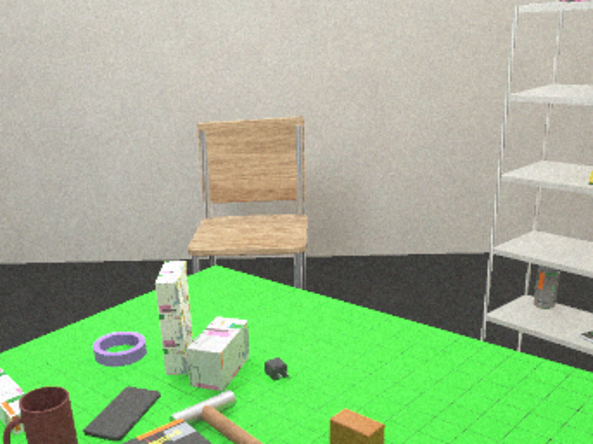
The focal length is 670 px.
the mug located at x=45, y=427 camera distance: 35 inches
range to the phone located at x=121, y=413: 40 inches
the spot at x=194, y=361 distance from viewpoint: 43 inches
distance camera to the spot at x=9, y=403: 39 inches
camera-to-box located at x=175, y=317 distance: 44 inches
